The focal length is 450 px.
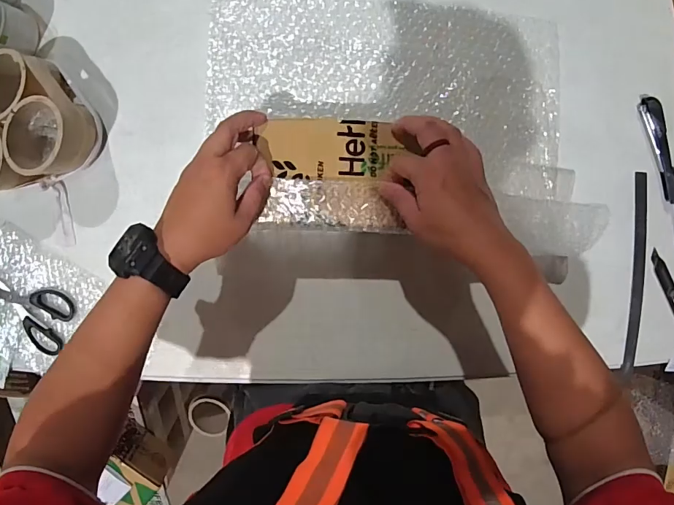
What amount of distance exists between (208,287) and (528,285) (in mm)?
370

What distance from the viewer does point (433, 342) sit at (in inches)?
21.99

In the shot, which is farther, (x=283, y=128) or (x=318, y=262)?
(x=318, y=262)

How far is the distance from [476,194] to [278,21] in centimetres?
31.8

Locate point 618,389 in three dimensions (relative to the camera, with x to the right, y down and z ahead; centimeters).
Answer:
(22.8, 10.4, 29.7)

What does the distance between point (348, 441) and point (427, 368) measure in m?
0.271

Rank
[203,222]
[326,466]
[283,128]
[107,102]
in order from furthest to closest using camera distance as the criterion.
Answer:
1. [107,102]
2. [283,128]
3. [203,222]
4. [326,466]

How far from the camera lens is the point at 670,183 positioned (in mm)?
533

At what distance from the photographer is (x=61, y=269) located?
1.701 ft

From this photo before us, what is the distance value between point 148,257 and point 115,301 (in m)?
0.046

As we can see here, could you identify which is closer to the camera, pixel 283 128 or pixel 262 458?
pixel 262 458

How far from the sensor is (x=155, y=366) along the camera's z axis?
543 mm

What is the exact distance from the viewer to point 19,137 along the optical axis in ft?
1.327

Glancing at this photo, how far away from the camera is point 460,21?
0.498 m

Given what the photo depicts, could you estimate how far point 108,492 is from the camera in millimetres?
662

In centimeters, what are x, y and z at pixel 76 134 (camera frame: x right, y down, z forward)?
(-28.5, -13.8, 42.5)

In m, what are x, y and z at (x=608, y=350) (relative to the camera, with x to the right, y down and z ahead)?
(0.416, 0.139, 0.582)

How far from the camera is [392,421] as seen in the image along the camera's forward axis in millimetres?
359

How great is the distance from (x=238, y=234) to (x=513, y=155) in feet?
1.172

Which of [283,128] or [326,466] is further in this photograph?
[283,128]

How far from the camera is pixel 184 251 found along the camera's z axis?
346 millimetres

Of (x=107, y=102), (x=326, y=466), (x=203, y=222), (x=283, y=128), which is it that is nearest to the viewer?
(x=326, y=466)

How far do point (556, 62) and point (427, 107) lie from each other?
8.20 inches
